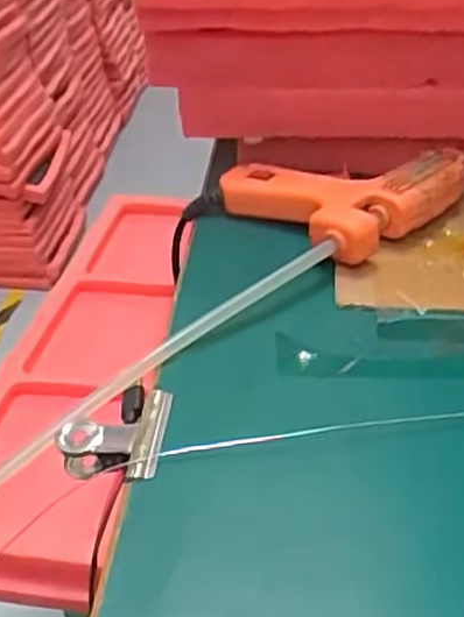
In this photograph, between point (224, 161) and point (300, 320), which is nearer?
point (300, 320)

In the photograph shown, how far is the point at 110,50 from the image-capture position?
2.586 m

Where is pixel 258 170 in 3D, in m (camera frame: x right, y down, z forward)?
(0.015, -0.079, 0.457)

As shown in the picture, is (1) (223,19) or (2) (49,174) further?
(2) (49,174)

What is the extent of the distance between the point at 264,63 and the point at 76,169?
1793 mm

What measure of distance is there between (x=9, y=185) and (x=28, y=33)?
1.346 feet

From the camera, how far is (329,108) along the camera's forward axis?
477mm

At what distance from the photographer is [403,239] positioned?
1.376 feet

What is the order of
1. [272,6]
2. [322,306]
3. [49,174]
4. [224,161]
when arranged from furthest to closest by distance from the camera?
1. [49,174]
2. [224,161]
3. [272,6]
4. [322,306]

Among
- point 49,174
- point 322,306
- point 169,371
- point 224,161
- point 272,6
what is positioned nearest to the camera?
point 169,371

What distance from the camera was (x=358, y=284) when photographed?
0.392 meters

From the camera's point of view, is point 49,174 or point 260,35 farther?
point 49,174

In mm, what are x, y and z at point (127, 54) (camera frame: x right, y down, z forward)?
(-349, -847, 2734)

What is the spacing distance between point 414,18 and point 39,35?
1.670 m

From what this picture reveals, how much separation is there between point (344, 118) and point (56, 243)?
4.705ft

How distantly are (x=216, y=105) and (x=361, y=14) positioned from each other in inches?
4.04

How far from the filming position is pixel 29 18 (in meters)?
1.911

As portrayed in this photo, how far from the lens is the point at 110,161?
2.432 m

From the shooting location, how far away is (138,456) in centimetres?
29.8

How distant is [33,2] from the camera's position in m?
1.950

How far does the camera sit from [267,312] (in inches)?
14.76

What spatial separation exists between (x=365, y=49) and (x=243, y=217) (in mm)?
114

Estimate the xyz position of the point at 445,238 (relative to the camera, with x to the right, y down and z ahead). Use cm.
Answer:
(11.7, -3.8, 42.4)
